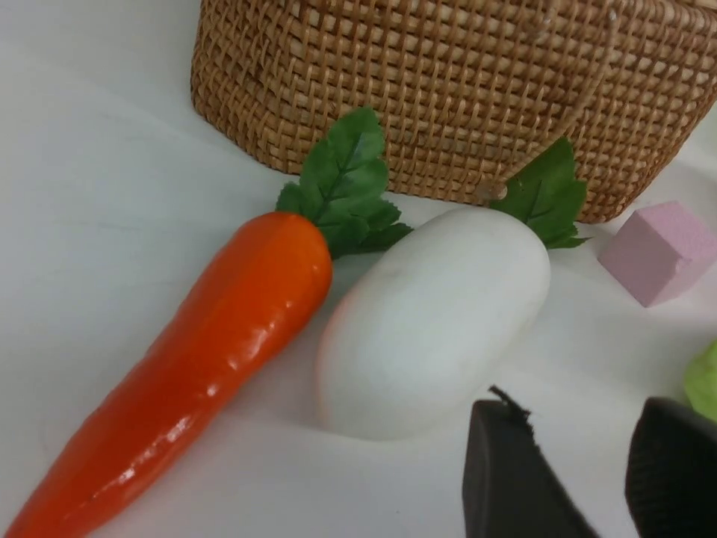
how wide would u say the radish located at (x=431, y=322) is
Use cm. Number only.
5.4
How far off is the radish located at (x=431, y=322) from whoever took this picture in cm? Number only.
21.6
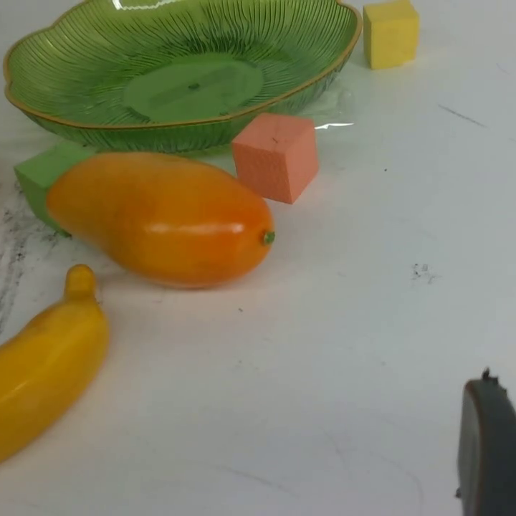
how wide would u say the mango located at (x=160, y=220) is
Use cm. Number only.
6.1
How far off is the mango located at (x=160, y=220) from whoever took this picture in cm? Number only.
28.7
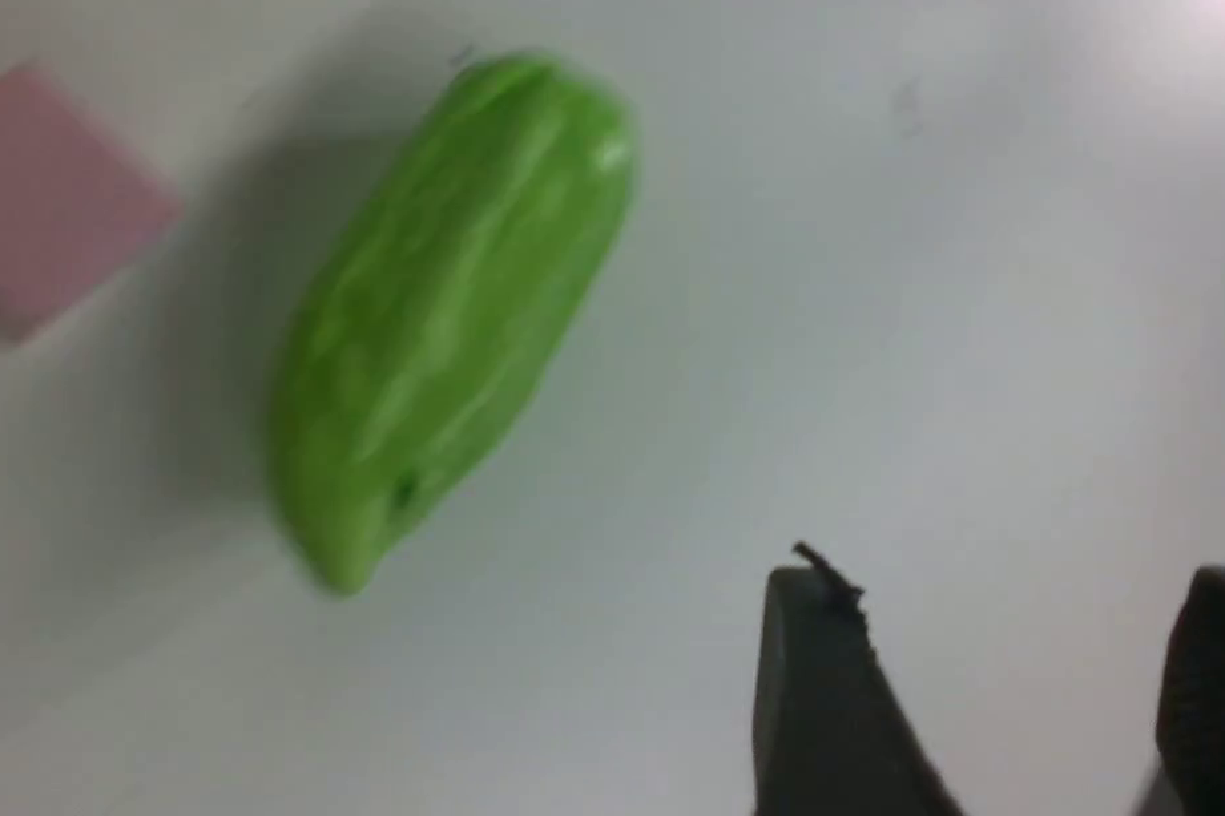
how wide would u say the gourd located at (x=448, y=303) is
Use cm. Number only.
4.7
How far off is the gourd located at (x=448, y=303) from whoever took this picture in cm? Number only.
22.0
